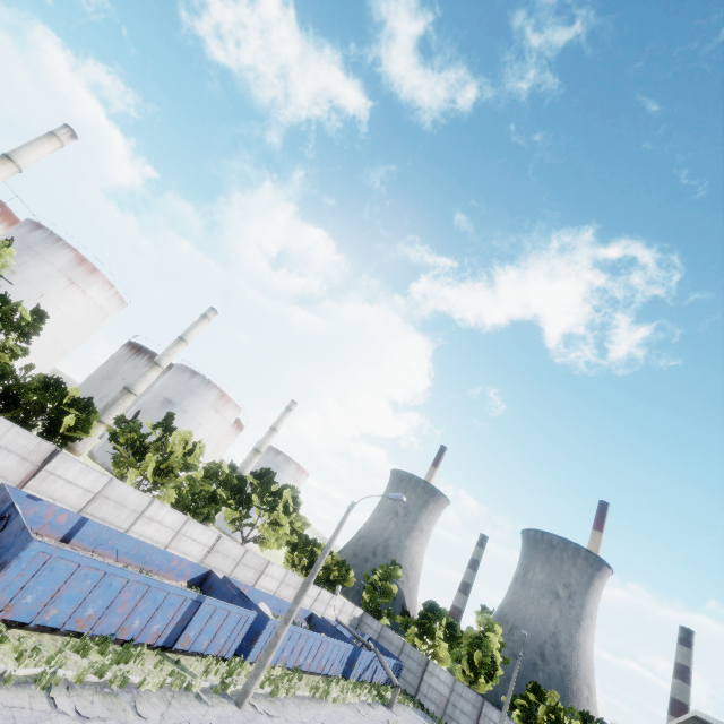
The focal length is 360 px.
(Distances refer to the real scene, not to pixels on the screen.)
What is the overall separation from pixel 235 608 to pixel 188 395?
4240 cm

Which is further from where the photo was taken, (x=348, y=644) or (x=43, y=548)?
(x=348, y=644)

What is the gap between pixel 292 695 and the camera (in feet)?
60.5

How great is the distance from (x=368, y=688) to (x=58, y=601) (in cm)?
2743

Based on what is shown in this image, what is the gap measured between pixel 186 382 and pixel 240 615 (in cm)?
4351

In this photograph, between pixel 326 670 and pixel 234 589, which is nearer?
pixel 234 589

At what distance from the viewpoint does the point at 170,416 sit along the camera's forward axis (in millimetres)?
24844

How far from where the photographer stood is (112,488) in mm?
18516

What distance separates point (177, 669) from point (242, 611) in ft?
11.9

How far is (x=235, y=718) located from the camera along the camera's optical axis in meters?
13.6

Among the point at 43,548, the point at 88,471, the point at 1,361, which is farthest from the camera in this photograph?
the point at 1,361

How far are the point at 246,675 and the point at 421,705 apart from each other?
88.8 ft

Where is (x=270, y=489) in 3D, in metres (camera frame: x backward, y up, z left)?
(-32.41, -11.39, 8.15)

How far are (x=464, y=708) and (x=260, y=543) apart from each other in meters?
24.9

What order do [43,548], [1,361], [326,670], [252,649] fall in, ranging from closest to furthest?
[43,548]
[252,649]
[1,361]
[326,670]

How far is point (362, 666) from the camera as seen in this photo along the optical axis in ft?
94.2

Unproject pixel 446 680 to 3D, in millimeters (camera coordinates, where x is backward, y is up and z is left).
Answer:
(-35969, -31641, -8374)

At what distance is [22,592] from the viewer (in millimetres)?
10516

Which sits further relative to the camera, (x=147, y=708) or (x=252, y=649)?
(x=252, y=649)

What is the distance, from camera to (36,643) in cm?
1072

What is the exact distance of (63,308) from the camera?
3912 cm

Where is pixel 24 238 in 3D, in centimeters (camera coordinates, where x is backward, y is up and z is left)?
(-3791, 1297, 3536)

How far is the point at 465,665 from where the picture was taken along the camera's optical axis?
119 feet
